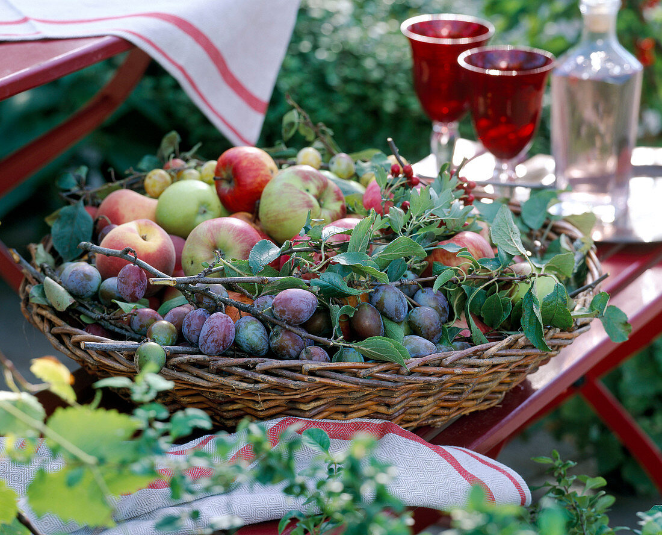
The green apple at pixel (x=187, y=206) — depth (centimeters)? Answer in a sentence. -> From the viewpoint of this photo, the green apple at pixel (x=187, y=206) is 99.5 cm away.
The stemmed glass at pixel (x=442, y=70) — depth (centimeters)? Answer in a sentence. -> From the viewpoint of this photo, the stemmed glass at pixel (x=442, y=70) is 117.1 cm away.
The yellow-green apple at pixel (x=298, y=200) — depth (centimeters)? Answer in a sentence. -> From the viewpoint of this photo, the yellow-green apple at pixel (x=298, y=200) is 95.9 cm away.
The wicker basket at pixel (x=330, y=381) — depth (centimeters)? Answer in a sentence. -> From the viewpoint of this photo, the wicker basket at pixel (x=330, y=381) is 78.9 cm away.
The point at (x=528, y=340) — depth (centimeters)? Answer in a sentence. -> From the viewpoint of this photo, the point at (x=528, y=340) is 86.2 cm away.
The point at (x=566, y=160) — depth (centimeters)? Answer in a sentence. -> From the viewpoint of this photo, the point at (x=566, y=160) is 118.6 cm away.
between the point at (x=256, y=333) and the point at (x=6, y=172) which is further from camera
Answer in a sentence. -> Of the point at (x=256, y=333) and the point at (x=6, y=172), the more remote from the camera is the point at (x=6, y=172).
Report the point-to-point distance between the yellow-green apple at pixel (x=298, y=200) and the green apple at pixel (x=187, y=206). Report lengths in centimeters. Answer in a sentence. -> Going straight from the yellow-green apple at pixel (x=298, y=200) to the green apple at pixel (x=187, y=206) covers 11.5 cm.
